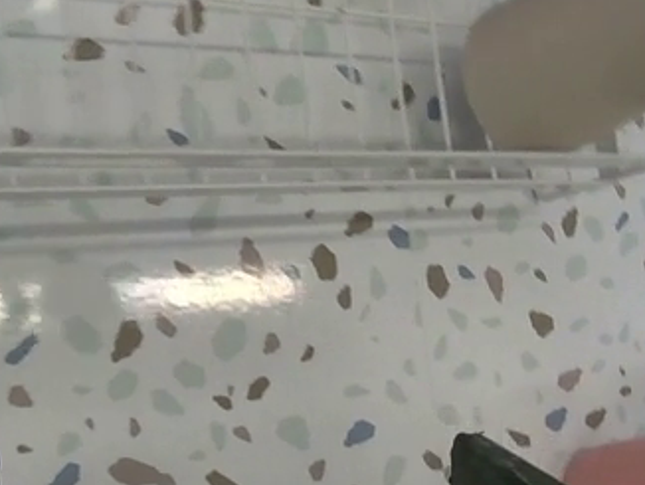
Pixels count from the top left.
1. Range to the beige cup at pixel [642, 18] in cm?
Approx. 33.2cm.
2. What distance separates the beige cup at pixel [642, 18] from the rack at pixel [119, 187] in cm?
Approx. 23.1cm.
3. Is the rack at pixel [119, 187] more than 50cm from where the picture was taken?
No.
